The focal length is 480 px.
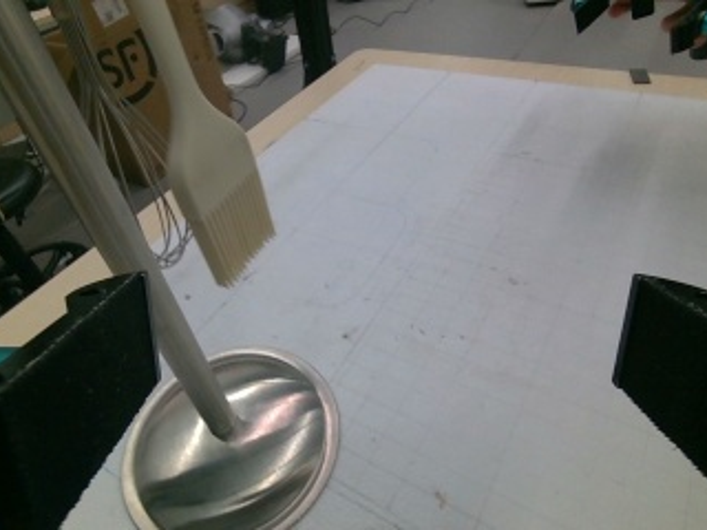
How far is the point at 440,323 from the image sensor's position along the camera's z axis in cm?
37.7

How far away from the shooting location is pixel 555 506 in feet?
0.899

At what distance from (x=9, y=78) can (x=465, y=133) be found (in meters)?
0.504

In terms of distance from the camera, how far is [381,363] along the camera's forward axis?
35.6cm

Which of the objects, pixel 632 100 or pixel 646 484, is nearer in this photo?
pixel 646 484

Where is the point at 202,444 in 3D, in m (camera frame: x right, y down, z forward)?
(-0.100, 0.119, 0.314)

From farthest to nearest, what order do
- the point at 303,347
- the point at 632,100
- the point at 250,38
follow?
the point at 250,38
the point at 632,100
the point at 303,347

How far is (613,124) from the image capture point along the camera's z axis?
1.825ft

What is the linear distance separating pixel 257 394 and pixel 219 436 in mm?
41

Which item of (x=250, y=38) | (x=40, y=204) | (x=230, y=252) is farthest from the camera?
(x=250, y=38)

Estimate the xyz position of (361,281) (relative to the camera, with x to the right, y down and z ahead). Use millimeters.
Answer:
(6, 15, 420)

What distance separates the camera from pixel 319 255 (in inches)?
17.69

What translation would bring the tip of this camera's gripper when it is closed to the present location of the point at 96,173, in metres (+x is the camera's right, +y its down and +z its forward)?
(-0.103, -0.042, 0.063)

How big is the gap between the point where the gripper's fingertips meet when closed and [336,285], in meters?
0.306

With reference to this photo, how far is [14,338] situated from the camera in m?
0.425

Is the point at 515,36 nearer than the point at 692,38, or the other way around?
the point at 692,38

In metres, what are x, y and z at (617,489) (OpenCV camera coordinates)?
(0.151, 0.129, 0.278)

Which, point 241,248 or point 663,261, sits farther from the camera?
point 663,261

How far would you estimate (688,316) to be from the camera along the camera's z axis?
7.9 cm

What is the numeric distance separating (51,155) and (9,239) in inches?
46.58

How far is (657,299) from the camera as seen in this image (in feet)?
0.284

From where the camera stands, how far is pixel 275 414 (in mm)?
327

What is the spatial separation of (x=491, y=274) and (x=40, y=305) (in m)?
0.427

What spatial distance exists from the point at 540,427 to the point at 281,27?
8.330ft

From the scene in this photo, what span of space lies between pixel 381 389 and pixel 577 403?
0.425ft

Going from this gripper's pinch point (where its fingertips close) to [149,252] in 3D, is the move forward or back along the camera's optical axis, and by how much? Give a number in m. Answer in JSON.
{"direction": "forward", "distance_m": 0.101}

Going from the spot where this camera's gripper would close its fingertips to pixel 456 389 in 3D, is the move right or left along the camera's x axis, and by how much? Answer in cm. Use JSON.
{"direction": "right", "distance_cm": 6.5}
